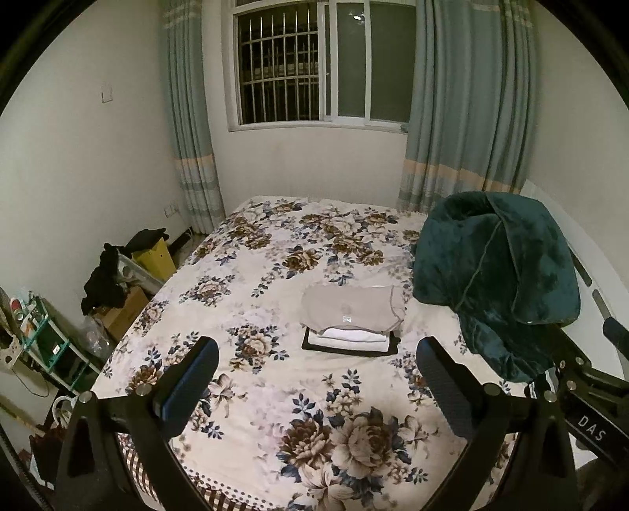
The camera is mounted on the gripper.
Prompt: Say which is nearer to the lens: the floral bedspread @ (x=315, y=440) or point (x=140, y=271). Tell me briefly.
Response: Going with the floral bedspread @ (x=315, y=440).

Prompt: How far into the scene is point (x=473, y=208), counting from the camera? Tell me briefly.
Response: Point (x=473, y=208) sits about 0.651 m away.

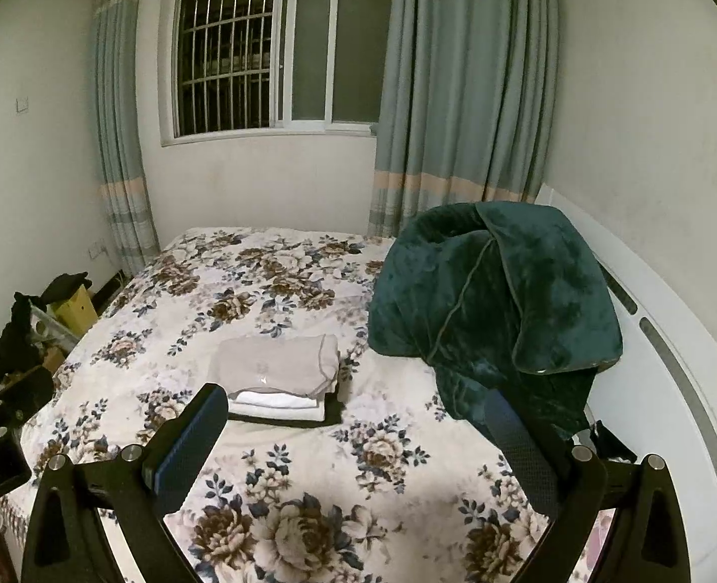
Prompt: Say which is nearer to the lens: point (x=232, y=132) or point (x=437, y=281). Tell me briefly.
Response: Going with point (x=437, y=281).

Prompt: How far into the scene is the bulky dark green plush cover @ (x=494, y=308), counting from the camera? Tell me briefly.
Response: The bulky dark green plush cover @ (x=494, y=308) sits about 0.945 m away.

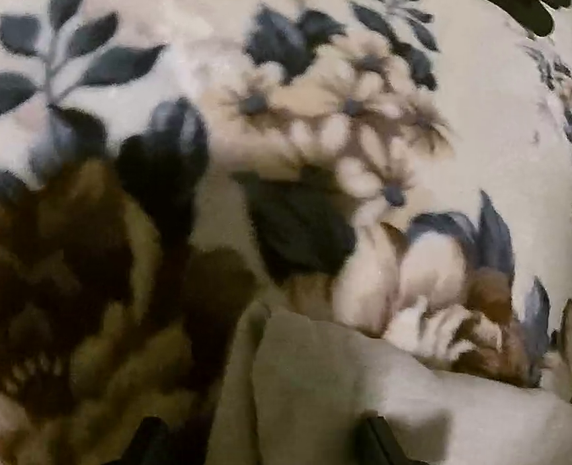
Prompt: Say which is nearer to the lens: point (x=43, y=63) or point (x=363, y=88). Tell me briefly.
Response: Going with point (x=43, y=63).

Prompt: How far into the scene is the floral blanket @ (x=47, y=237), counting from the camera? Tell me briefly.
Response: The floral blanket @ (x=47, y=237) sits about 0.110 m away.

